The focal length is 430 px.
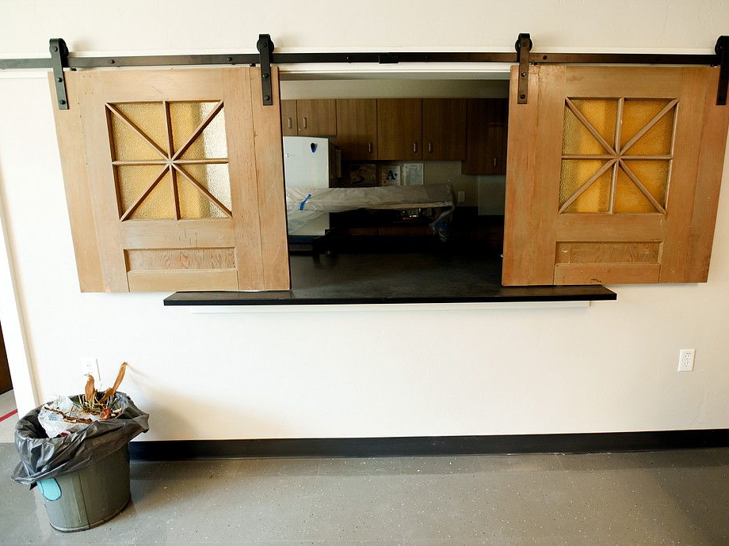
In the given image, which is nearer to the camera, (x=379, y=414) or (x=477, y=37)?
(x=477, y=37)

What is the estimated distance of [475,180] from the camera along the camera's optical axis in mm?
4686

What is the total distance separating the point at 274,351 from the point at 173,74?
1244 millimetres

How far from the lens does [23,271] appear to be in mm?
2058

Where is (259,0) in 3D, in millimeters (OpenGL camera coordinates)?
(-417, 1100, -1765)

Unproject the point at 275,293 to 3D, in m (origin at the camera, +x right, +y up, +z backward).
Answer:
(-0.38, -0.09, -1.91)

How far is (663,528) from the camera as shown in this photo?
162 cm

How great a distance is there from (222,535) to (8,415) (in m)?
1.82

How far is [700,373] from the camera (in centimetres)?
199

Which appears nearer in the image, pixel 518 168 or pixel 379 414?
pixel 518 168

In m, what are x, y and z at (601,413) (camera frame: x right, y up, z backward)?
(1.18, -0.70, -2.05)

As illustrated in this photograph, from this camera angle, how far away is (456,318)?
197 centimetres

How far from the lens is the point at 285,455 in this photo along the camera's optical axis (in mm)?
2188

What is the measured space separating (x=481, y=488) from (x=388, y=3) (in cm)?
213

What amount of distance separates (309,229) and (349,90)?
2420mm

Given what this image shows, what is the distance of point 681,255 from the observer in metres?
1.79

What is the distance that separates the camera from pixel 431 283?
200 centimetres

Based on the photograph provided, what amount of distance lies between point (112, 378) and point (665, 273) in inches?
102

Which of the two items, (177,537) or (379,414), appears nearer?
(177,537)

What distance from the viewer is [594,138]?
172 centimetres

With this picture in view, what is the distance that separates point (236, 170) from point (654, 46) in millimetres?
1811
